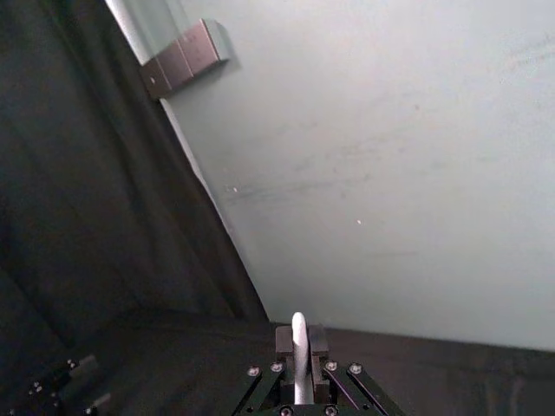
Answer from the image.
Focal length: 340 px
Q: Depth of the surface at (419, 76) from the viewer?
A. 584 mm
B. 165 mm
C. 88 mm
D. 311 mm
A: A. 584 mm
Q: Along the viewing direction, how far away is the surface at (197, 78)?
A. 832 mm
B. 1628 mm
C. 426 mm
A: A. 832 mm
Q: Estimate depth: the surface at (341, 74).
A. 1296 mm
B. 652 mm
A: B. 652 mm
